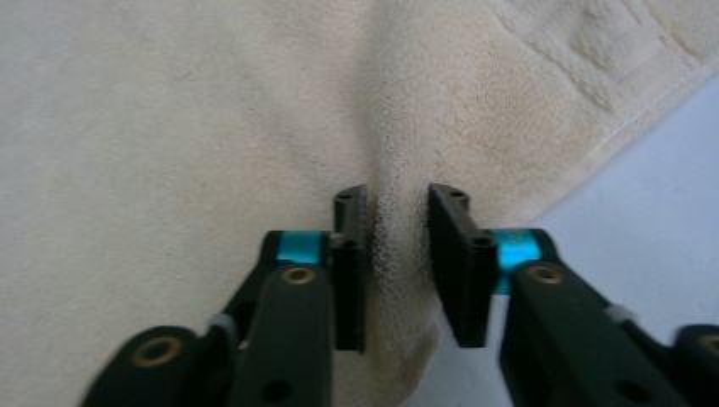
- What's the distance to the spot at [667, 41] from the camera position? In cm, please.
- 11.5 cm
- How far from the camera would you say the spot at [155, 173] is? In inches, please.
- 4.8 in
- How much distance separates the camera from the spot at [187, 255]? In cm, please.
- 11.3 cm
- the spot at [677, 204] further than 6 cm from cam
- yes
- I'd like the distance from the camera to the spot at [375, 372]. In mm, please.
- 93 mm
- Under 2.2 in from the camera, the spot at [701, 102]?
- no
